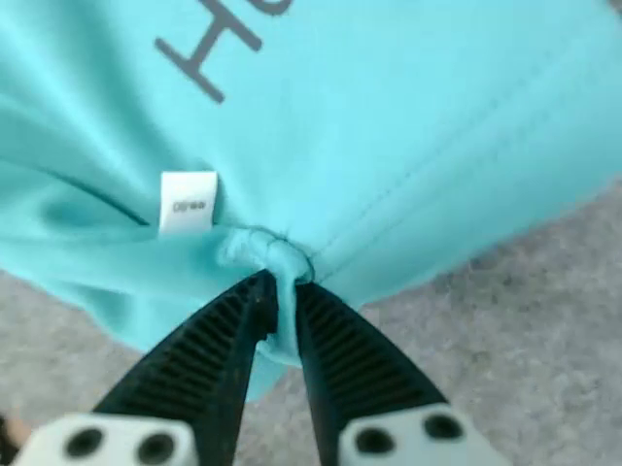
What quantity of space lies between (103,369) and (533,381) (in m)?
0.158

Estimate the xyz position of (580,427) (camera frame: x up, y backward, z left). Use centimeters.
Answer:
(-7.3, -15.8, -9.9)

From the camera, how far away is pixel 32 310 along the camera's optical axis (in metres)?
0.162

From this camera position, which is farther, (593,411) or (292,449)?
(292,449)

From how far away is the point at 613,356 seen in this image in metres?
0.140

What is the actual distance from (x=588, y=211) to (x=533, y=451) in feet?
0.343

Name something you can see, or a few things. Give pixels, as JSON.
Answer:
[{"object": "small white sewn-in label", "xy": [188, 202]}]

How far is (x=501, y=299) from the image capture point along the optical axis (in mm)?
134

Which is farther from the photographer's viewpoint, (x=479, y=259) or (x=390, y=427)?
(x=479, y=259)

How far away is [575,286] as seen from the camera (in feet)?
0.423

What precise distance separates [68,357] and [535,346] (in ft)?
0.557

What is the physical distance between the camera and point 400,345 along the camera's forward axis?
14.9 centimetres

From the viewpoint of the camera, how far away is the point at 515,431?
0.538 feet

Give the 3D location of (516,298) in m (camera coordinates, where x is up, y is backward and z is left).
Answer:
(-0.022, -0.134, -0.064)

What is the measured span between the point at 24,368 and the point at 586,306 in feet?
0.677

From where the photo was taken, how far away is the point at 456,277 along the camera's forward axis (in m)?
0.133

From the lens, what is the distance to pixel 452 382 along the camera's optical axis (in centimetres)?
15.5

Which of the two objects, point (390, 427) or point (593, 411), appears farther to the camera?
point (593, 411)
